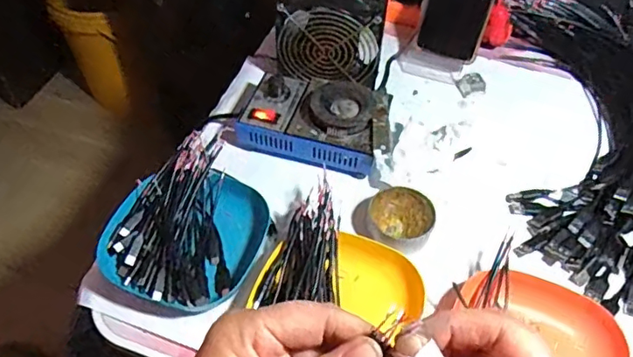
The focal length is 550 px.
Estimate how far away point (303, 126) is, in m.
0.562
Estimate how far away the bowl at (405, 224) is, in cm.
53.1
